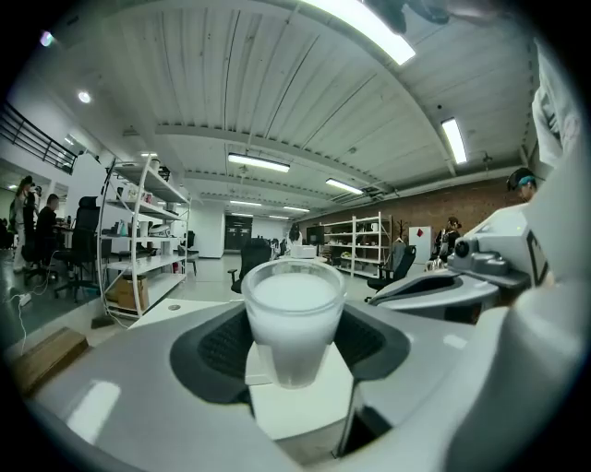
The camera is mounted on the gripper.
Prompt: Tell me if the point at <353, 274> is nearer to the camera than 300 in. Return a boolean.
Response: True

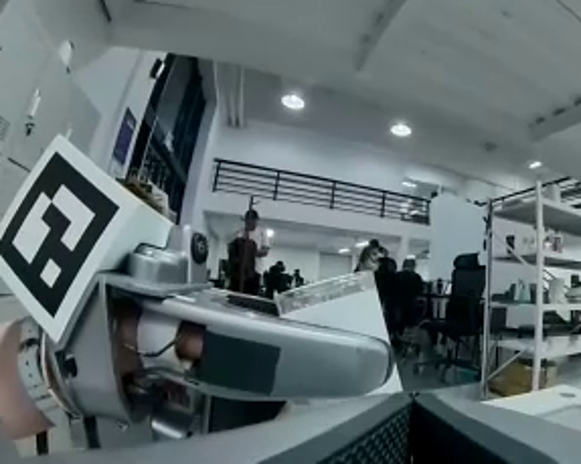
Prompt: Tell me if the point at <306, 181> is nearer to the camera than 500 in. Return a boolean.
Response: True

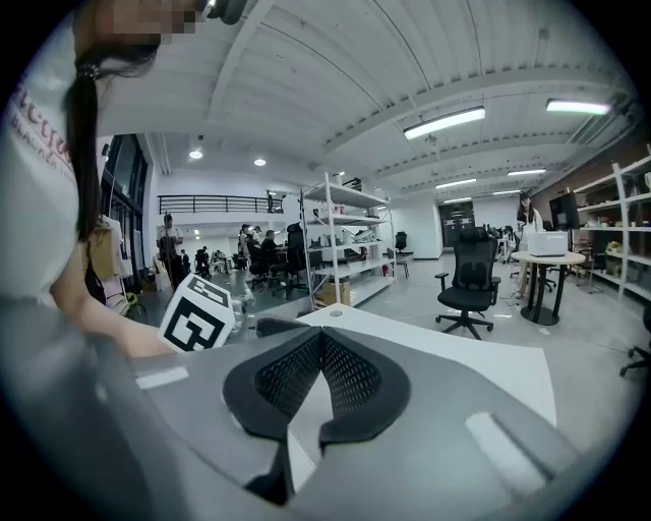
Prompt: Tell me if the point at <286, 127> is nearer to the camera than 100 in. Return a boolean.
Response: True

